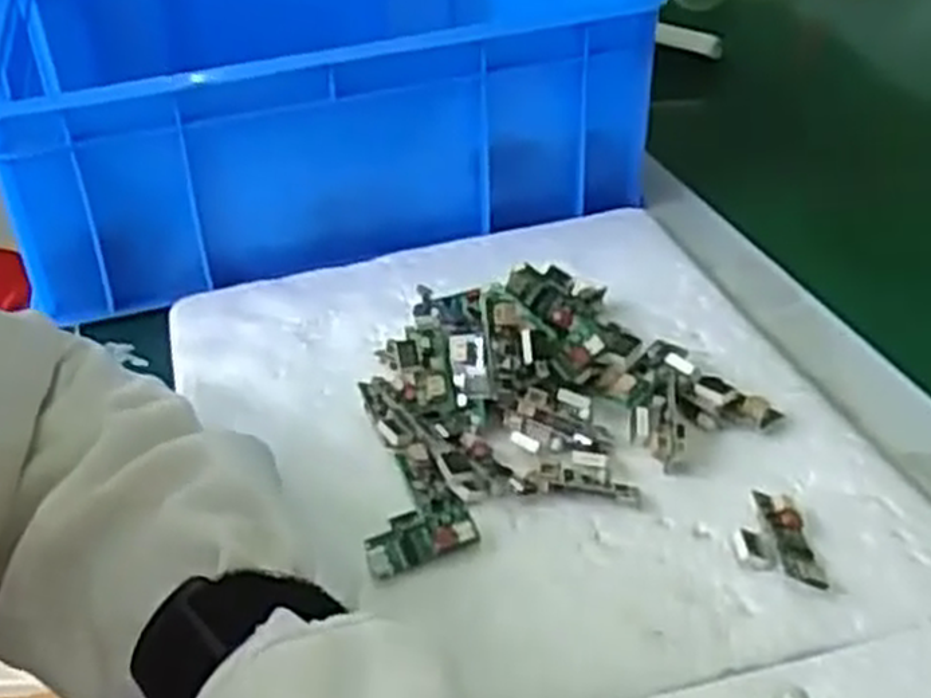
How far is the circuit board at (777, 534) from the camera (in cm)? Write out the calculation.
Edges: (736, 544), (827, 574)
Actual span ≈ 3.1 cm
Span in the image = √((827 - 736)² + (574 - 544)²) = 96 px
Focal length ≈ 1070 px
Depth = focal length · actual span / span in the image = 1070 · 3.1 / 96 = 34.6 cm
